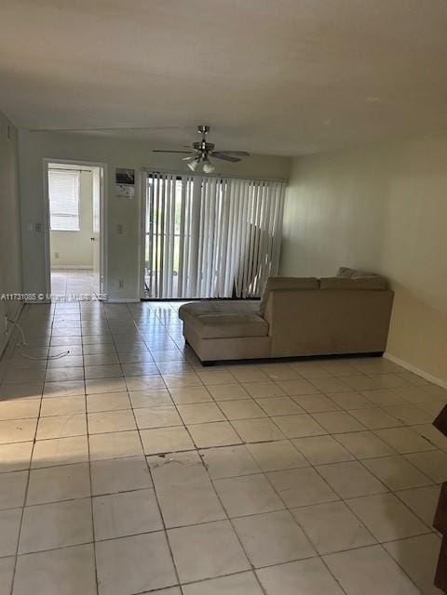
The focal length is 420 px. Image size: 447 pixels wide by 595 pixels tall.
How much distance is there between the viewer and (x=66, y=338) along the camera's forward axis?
4570mm

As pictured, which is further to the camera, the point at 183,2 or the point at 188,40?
the point at 188,40

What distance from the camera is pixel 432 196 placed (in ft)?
13.1

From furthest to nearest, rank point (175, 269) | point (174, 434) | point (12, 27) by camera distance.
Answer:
point (175, 269)
point (174, 434)
point (12, 27)

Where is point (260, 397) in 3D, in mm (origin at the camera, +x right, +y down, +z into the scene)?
(294, 801, 3383)

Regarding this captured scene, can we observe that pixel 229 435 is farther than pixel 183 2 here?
Yes

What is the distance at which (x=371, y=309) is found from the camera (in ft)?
14.5

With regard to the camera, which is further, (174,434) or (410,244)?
(410,244)

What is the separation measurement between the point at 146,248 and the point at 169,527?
492cm

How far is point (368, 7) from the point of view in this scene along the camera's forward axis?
1784mm

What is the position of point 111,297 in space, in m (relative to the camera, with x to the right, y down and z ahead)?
(-1.70, 0.01, 6.40)

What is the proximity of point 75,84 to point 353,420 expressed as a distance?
3.25m

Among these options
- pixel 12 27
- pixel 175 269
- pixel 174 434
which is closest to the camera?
pixel 12 27

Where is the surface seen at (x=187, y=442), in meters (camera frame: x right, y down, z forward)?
(-0.23, 0.91, 2.67)

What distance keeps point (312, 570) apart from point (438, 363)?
2729 millimetres

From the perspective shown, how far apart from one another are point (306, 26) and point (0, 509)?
271cm

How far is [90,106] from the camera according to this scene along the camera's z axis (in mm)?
3881

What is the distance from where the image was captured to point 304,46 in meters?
2.25

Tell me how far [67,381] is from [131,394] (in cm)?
60

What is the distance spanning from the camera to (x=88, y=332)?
191 inches

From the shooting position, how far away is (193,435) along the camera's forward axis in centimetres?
275

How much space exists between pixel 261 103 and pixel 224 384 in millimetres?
2360

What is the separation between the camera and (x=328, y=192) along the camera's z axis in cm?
575
